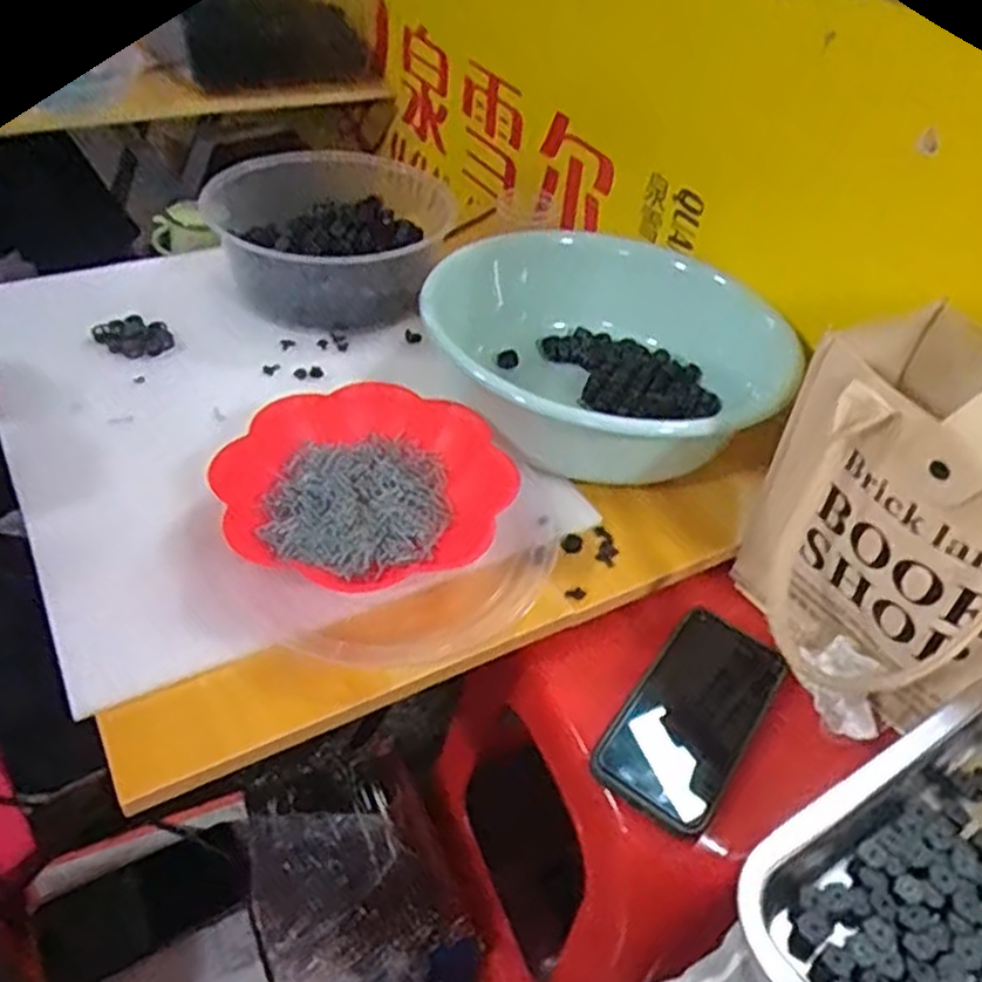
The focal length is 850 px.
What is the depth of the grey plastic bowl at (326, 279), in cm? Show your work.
Edge pixels: (198, 208), (456, 208)
Real size ≈ 26.2 cm
Size in pixels = 456 − 198 = 258 px
Distance = focal length × real size / size in pixels = 850 × 26.2 / 258 = 86.3 cm
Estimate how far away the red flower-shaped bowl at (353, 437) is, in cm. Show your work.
Edge pixels: (207, 483), (520, 483)
Real size ≈ 22.2 cm
Size in pixels = 520 − 207 = 313 px
Distance = focal length × real size / size in pixels = 850 × 22.2 / 313 = 60.3 cm
